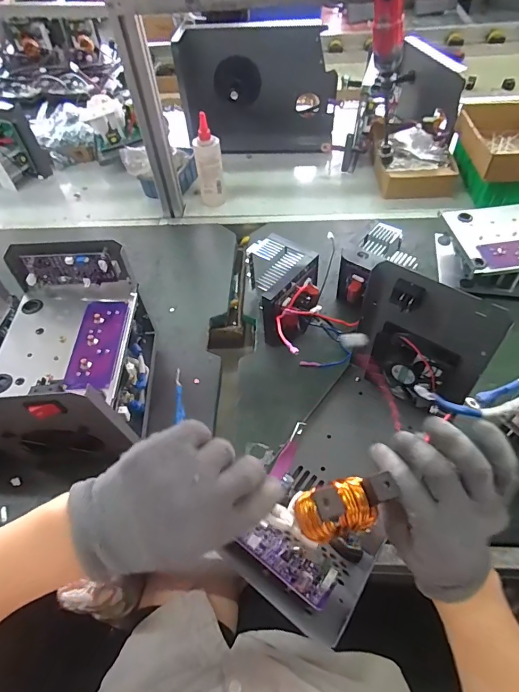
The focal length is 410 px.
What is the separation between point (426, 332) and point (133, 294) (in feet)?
1.229

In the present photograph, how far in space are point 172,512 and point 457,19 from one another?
1.995 meters

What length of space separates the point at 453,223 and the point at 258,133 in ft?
1.877

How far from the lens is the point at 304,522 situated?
1.054 ft

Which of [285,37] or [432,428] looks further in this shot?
[285,37]

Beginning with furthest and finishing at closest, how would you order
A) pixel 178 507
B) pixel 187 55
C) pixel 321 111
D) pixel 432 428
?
pixel 321 111 → pixel 187 55 → pixel 432 428 → pixel 178 507

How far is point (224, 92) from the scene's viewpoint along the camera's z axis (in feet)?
3.153

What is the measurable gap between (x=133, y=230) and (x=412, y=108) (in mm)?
759

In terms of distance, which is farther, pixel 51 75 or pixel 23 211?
pixel 51 75

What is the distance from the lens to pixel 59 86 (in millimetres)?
1273

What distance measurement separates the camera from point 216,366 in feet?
2.073

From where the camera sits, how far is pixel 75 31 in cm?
140.2

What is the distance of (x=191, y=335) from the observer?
2.198 ft

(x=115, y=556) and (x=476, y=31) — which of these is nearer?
(x=115, y=556)

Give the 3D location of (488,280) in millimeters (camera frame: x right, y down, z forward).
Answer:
(375, -106, 674)

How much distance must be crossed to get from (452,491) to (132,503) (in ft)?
0.735

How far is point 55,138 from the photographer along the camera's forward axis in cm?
100.3

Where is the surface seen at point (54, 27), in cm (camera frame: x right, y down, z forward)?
(-72.4, -112.6, 145.6)

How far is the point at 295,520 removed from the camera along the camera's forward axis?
0.326 meters

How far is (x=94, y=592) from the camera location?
46.8 centimetres

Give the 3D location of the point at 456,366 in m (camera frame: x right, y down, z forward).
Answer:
(0.226, 0.023, 0.473)

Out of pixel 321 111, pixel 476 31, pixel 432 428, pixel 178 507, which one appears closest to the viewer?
pixel 178 507

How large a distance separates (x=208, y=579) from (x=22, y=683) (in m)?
0.438
